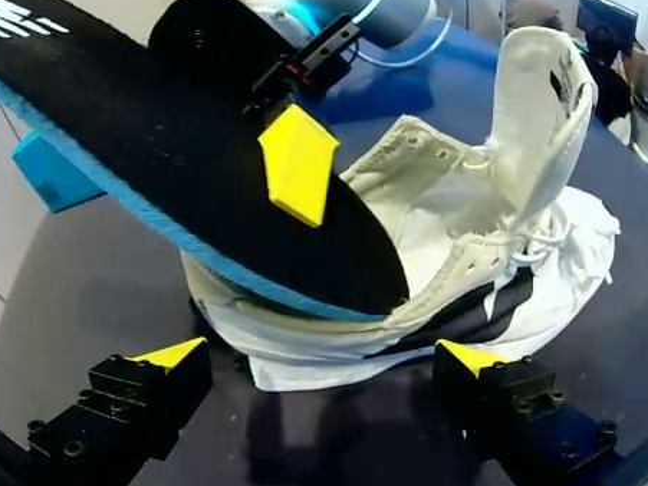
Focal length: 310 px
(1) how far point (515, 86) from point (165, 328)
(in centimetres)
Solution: 28 cm
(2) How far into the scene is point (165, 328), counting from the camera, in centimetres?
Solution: 22 cm
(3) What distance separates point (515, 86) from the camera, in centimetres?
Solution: 10 cm
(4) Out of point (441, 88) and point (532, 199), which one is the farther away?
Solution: point (441, 88)
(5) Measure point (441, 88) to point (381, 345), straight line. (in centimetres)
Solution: 42 cm
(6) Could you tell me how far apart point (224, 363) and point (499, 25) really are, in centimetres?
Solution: 224 cm
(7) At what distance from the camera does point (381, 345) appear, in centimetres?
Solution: 13 cm
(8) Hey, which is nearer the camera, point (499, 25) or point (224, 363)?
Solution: point (224, 363)
